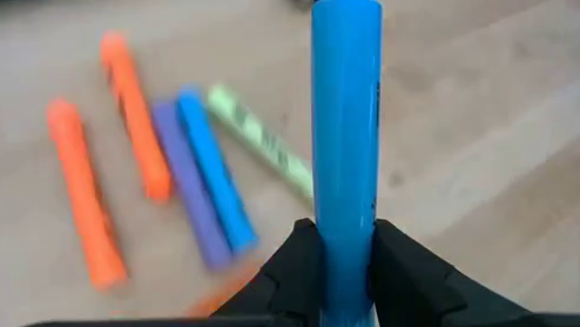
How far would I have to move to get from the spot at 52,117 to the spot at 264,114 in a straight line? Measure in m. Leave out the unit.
0.143
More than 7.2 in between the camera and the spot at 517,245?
Yes
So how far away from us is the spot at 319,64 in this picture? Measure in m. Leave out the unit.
0.090
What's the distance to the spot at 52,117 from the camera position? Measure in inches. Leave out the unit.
10.1
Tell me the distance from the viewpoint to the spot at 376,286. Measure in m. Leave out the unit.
0.090
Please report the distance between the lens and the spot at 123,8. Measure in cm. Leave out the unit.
30.4
